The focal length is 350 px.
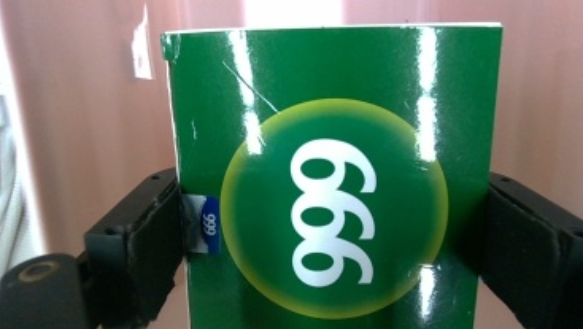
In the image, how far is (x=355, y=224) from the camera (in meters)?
0.081

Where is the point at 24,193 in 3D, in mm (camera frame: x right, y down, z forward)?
(-220, 24, 283)

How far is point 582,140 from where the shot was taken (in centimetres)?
21.2

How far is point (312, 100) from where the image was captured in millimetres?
77

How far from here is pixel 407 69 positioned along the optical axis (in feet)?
0.244

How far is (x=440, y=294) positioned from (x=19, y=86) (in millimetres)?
255

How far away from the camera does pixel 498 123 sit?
8.27 inches

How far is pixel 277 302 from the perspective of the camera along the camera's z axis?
8.6 centimetres

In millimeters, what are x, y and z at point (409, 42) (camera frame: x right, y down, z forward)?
(25, -26, 73)

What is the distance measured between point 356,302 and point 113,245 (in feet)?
0.185

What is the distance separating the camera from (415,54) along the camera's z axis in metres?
0.074

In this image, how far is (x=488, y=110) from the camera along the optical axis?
7.6 cm

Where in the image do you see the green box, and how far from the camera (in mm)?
[334,188], 80 mm

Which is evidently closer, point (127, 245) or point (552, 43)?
point (127, 245)

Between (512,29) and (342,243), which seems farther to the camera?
(512,29)

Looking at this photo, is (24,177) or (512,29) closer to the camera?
(512,29)

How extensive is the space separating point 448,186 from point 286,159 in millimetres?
38

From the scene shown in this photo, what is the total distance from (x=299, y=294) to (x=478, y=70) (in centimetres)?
6.6
